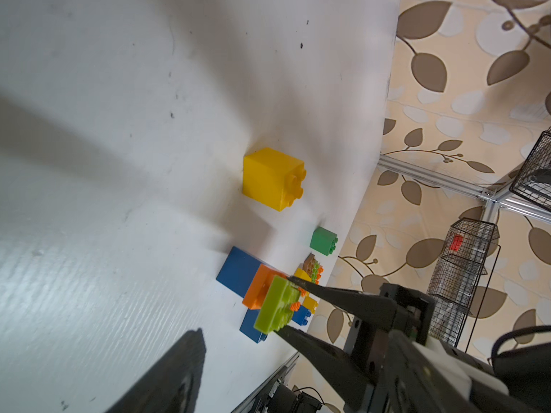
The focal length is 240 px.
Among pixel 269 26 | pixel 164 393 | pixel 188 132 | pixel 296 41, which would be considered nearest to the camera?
pixel 164 393

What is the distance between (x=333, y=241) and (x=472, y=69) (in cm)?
43.8

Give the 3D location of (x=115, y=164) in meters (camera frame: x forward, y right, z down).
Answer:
(0.113, -0.070, -0.017)

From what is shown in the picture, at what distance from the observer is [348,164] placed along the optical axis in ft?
1.615

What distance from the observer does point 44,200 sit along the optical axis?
0.098 m

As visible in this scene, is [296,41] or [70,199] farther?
[296,41]

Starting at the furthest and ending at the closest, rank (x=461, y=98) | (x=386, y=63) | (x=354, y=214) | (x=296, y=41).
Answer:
(x=354, y=214), (x=461, y=98), (x=386, y=63), (x=296, y=41)

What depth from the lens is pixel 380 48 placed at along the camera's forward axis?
394mm

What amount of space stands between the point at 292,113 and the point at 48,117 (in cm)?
17.3

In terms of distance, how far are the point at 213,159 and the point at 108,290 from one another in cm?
8.9

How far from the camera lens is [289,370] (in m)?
0.744

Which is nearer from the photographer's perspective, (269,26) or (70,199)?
(70,199)

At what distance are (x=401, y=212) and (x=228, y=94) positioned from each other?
0.901 metres

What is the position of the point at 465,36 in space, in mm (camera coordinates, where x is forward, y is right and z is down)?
(414, 351, -293)

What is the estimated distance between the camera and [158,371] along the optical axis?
74mm

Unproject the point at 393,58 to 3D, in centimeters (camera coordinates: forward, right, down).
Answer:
(52.8, 27.2, -31.7)

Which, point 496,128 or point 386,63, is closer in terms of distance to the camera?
point 386,63

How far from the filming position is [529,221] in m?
0.736

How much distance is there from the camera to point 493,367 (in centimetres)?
17.3

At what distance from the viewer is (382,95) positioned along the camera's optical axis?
52.7cm

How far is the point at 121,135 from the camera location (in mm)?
111

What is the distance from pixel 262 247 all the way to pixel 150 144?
0.175 metres

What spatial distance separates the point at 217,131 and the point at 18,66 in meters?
0.087
